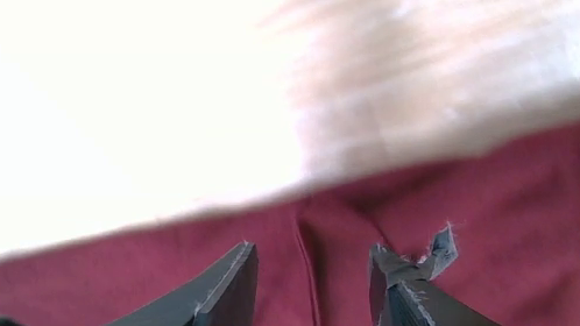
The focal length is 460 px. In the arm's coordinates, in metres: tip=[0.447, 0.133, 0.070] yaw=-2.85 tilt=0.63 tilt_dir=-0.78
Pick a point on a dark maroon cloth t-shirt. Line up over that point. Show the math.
Dark maroon cloth t-shirt: pixel (544, 213)
Where the gripper would land: (343, 219)
Gap right in the image ≈ 0.072 m
Gap up in the image ≈ 0.012 m
Image right, in the arm's axes = (cos(yaw), sin(yaw)) = (cos(-2.85), sin(-2.85)) = (-0.958, -0.287)
Image up, in the arm's axes = (-sin(yaw), cos(yaw)) = (0.287, -0.958)
Move = gap right × image right + gap up × image up = 0.072 × (-0.958, -0.287) + 0.012 × (0.287, -0.958) = (-0.066, -0.032) m
Target = tip + move = (0.447, 0.133) + (-0.066, -0.032) = (0.381, 0.101) m
Length of the move = √((-0.066)² + (-0.032)²) = 0.073 m
Lined up before moving (within 0.02 m)? 0.073 ≥ 0.02, so no
